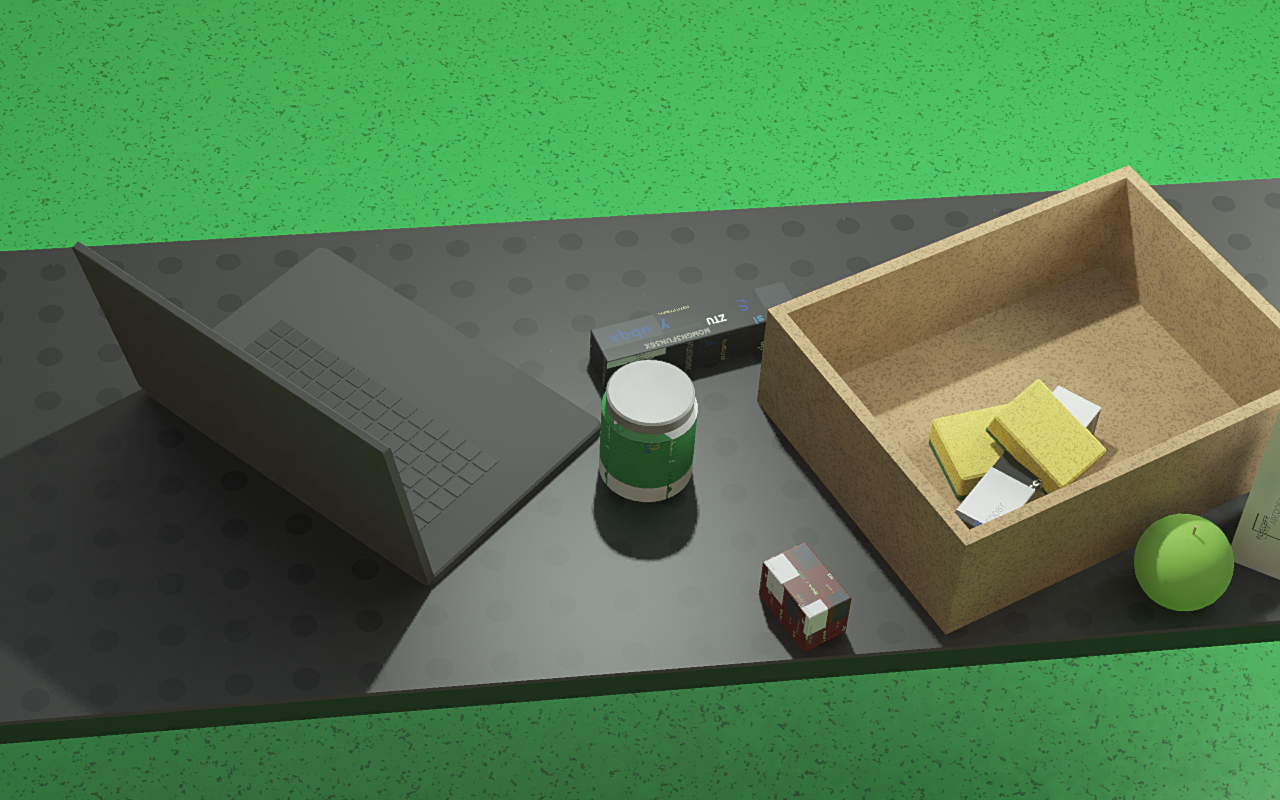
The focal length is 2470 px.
For this image, determine the depth of the laptop located at column 372, row 375. I need it in m.
2.23 m

The sponge located at column 1045, row 437 — depth? I need it in m.
2.14 m

Is the spot at pixel column 334, row 376 nearer than 3.2 m to the camera or not?
yes

Tell which is farther away: the spot at pixel column 18, row 146 or the box located at column 688, row 333.
the spot at pixel column 18, row 146

Range to the spot at pixel column 595, row 651? I need it in m.
2.05 m

Tell me the distance from the viewpoint to the spot at pixel column 650, row 408. I need it in m.
2.10 m

Along the viewing direction, how far away is the spot at pixel column 828, row 451? I need it in m.
2.15 m

